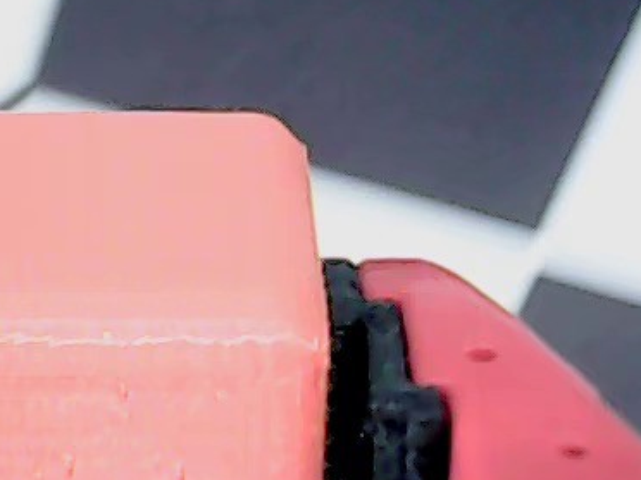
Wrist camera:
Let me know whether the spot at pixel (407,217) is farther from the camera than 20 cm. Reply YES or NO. NO
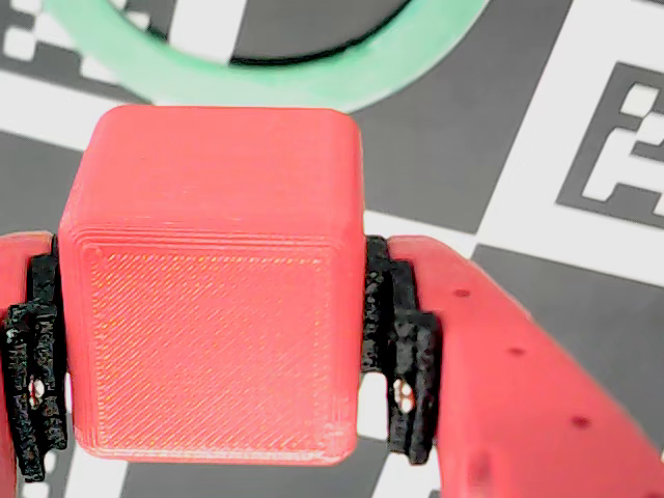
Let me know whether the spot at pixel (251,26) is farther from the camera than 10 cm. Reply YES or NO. YES
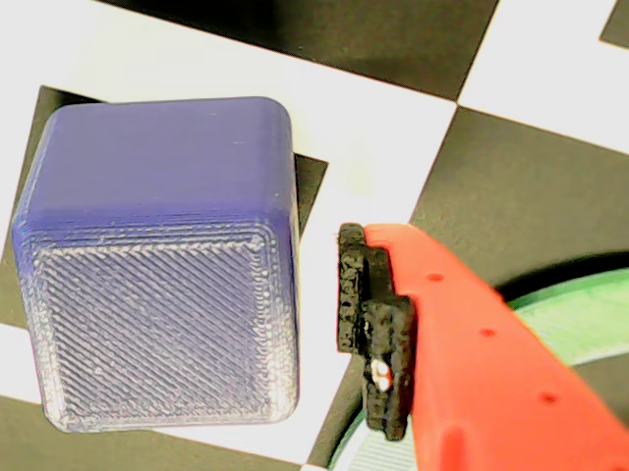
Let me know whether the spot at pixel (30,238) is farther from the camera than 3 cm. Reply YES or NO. YES
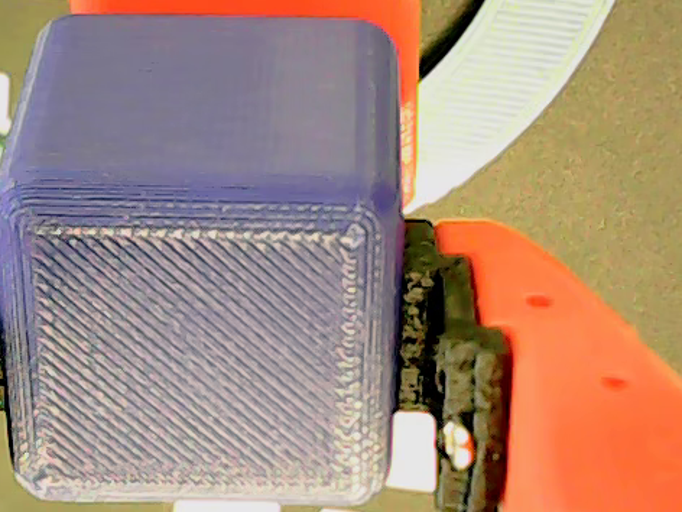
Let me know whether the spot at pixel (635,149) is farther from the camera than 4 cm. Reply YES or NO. YES
